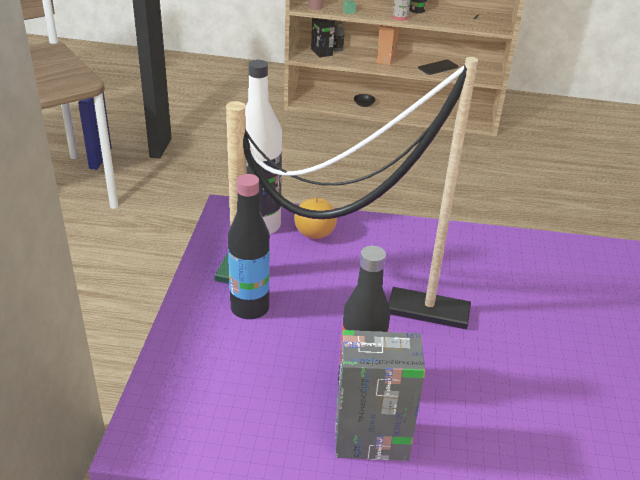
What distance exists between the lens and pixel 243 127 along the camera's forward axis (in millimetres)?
1068

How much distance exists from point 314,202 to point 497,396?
1.461 ft

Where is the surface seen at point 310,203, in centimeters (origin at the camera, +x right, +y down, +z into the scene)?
(-1.6, -6.2, 129.2)

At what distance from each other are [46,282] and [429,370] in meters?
0.79

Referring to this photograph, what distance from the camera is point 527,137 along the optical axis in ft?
10.44

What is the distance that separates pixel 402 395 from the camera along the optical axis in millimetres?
891

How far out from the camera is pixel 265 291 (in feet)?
3.74

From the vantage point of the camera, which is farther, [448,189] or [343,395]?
[448,189]

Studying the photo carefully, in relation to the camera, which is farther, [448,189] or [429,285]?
[429,285]

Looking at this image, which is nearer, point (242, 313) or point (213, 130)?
point (242, 313)

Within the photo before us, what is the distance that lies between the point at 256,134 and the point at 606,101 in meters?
2.71

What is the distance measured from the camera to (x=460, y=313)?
1.17m

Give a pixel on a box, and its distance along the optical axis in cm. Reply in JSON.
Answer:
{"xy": [378, 394], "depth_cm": 89.0}

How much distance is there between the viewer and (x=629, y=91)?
11.287 feet

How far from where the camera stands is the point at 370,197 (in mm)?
1084

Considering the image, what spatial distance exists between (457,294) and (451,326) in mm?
79

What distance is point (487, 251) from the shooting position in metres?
1.32

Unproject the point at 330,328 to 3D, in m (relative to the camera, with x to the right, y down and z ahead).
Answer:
(0.016, 0.133, 1.149)
